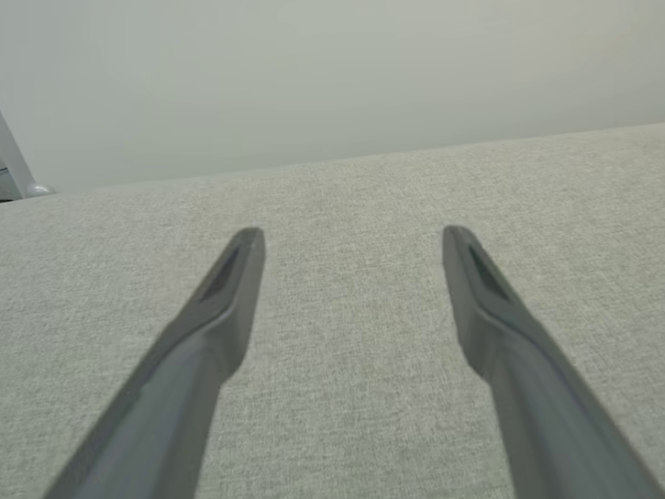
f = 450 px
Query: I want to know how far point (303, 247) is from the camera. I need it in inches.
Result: about 11.1 in
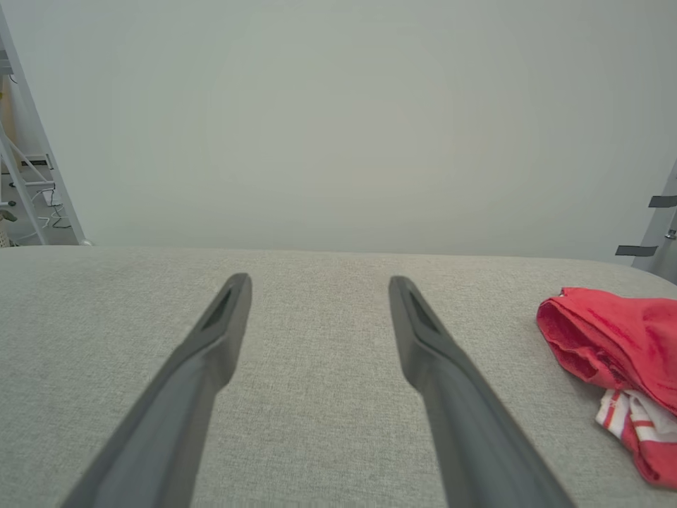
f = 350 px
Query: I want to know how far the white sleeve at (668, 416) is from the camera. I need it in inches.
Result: about 8.8 in
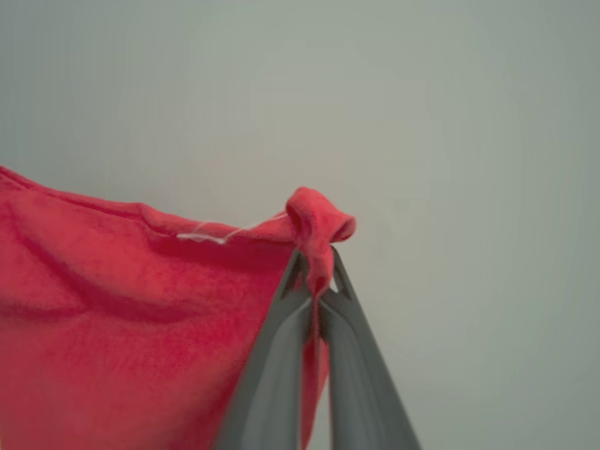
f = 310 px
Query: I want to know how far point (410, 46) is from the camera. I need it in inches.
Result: about 12.6 in
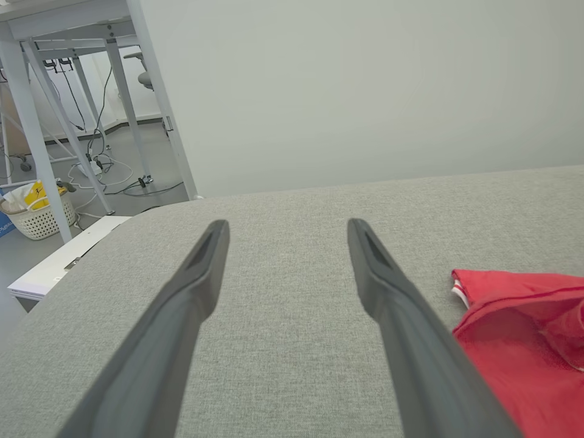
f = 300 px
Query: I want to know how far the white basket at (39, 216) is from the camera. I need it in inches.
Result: about 49.4 in
